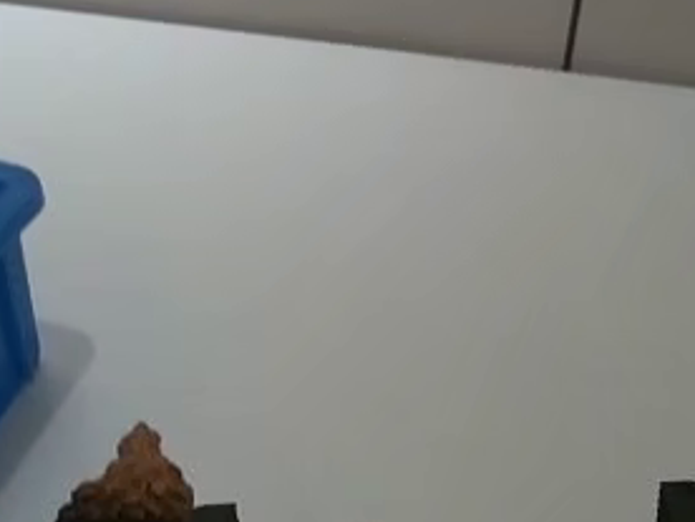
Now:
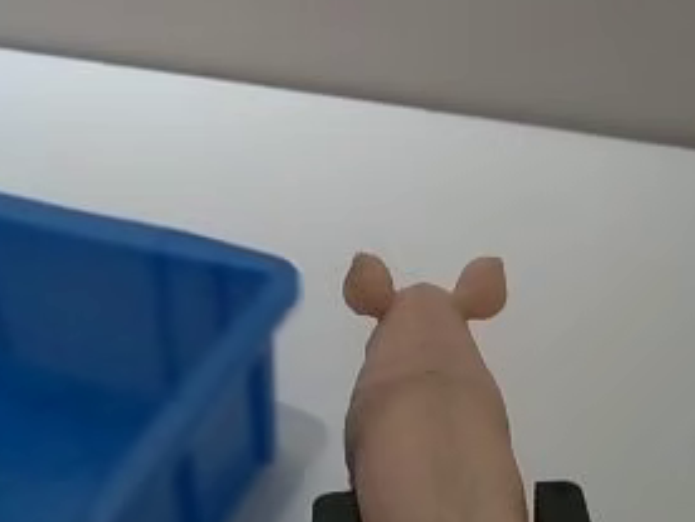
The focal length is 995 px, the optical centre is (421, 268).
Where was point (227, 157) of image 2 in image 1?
[6, 82]
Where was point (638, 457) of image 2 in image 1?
[414, 356]
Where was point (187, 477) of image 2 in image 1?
out of view
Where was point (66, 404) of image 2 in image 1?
out of view
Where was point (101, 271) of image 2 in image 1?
out of view
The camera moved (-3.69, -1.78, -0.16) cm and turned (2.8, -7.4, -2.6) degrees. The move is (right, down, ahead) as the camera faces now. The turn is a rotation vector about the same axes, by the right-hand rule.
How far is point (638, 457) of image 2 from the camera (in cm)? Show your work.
Same point in image 1: (414, 356)
Lens distortion: small
With the camera's turn undone = (414, 356) rotated by (-2.8, 7.4, 2.6) degrees = (538, 409)
Shift in x = 538 − 638 = -100 px
Pixels from centre = 538 − 421 = 117 px
Depth = (focal length × move right − pixels from centre × move ahead) / shift = (995 × (-3.69) − 117 × (-0.16)) / (-100) = (-3671.55 − (-18.72)) / (-100) = -3652.83 / (-100) = 36.5 cm
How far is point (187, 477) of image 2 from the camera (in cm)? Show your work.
Same point in image 1: out of view, so can't triangulate
Depth by eye ≈ 28.1 cm
